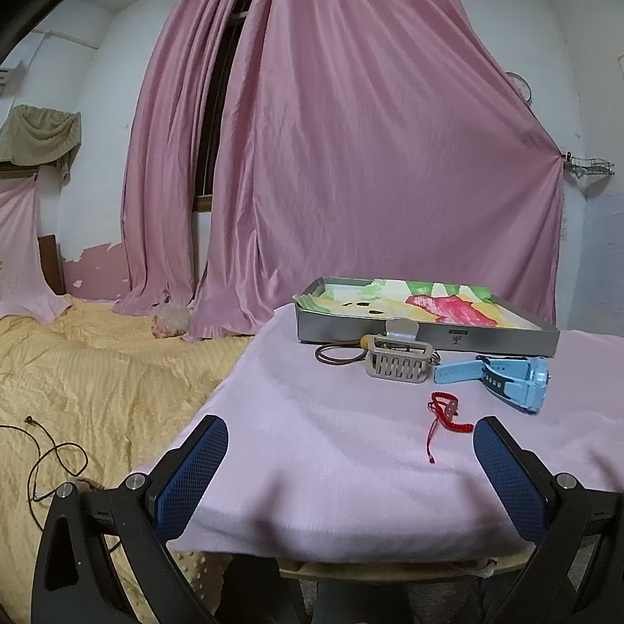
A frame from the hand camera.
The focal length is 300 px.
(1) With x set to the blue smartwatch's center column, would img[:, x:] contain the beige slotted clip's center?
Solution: No
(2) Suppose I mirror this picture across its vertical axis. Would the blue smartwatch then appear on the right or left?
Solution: Left
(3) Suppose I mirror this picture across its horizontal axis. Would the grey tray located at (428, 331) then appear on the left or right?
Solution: Right
